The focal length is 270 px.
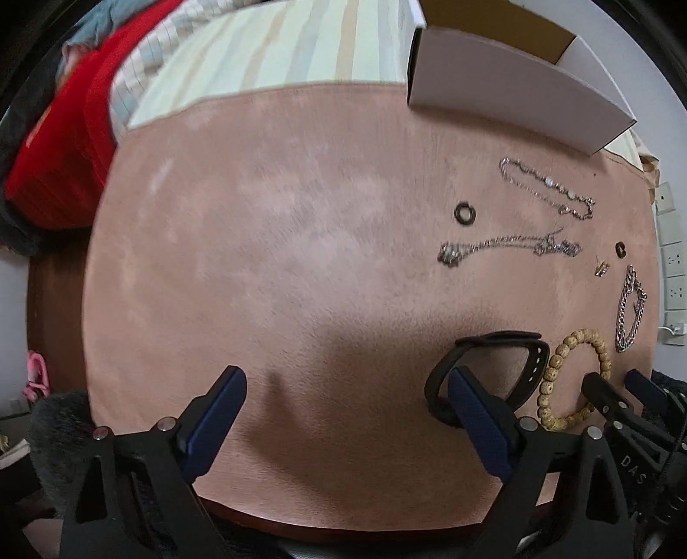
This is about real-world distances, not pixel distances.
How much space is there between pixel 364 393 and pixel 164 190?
0.661ft

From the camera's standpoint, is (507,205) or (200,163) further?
(200,163)

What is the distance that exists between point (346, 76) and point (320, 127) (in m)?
0.06

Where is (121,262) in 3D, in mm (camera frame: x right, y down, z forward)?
(-180, -17, 161)

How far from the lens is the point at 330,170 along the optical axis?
15.4 cm

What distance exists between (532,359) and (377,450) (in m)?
0.11

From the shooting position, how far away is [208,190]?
0.524 ft

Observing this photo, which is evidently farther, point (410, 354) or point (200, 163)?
point (200, 163)

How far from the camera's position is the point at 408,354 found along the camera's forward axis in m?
0.14

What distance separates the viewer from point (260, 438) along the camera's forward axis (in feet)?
0.46

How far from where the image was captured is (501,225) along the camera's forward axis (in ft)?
0.47

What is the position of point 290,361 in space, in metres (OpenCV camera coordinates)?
(-0.030, 0.046, 0.143)

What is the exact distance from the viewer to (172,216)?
0.16 metres

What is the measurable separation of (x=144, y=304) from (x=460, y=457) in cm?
24.0

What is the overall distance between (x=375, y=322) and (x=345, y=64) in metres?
0.20

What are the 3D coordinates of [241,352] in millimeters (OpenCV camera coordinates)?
(-61, 43, 145)

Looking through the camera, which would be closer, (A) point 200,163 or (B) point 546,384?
(B) point 546,384

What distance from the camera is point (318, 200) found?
152mm

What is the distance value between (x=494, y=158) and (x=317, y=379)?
0.600 ft

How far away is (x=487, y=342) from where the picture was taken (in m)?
0.13

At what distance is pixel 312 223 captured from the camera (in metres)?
0.15
